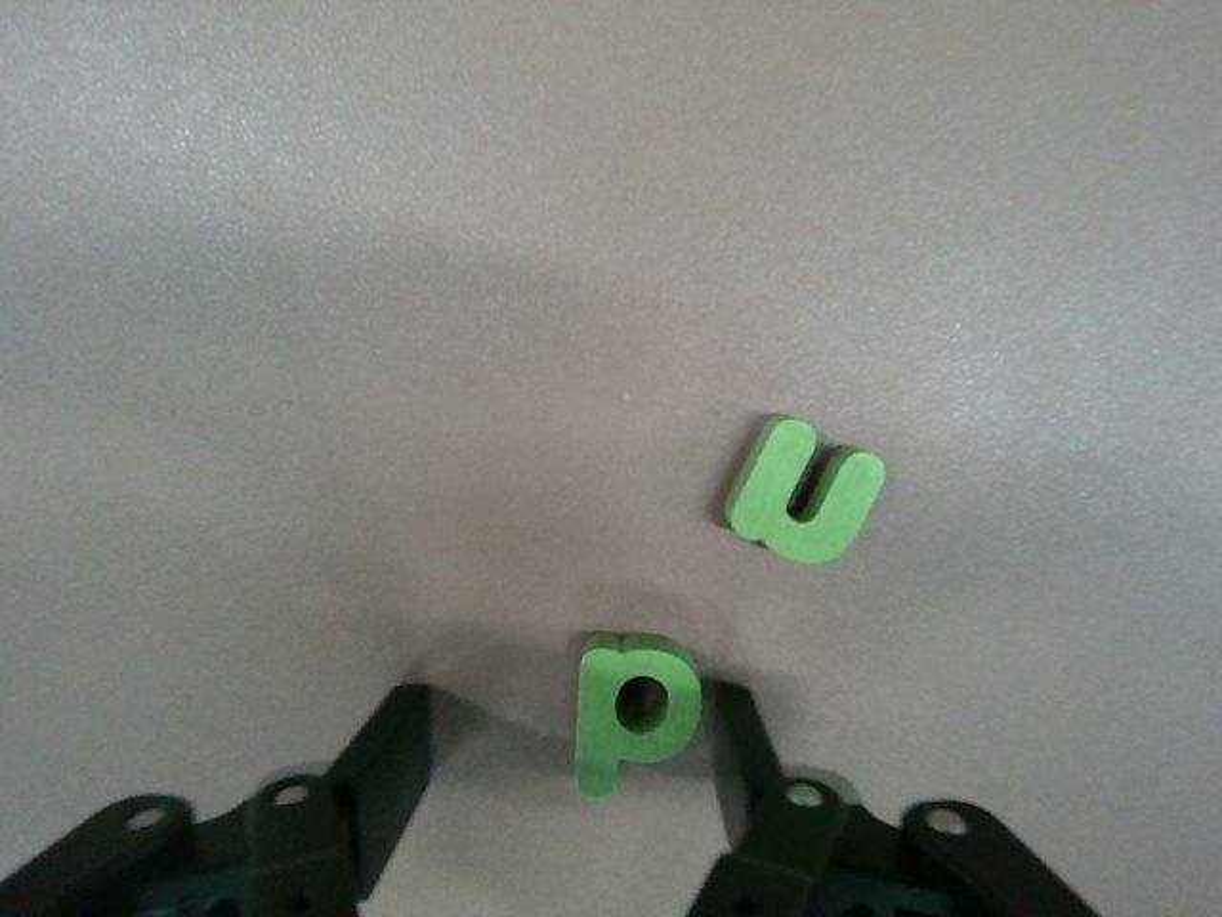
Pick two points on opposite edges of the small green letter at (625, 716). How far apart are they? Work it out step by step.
True size ≈ 2.4 cm
Edge pixels: (577, 716), (699, 716)
Size in pixels = 699 - 577 = 122 px
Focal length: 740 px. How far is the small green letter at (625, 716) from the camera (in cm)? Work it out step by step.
Distance = focal length × true size / size in pixels = 740 × 2.4 / 122 = 14.6 cm
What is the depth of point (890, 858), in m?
0.104
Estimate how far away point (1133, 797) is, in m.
0.154
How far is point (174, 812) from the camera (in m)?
0.105
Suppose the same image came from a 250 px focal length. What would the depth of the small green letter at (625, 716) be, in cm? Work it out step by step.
Distance = focal length × true size / size in pixels = 250 × 2.4 / 122 = 4.9 cm
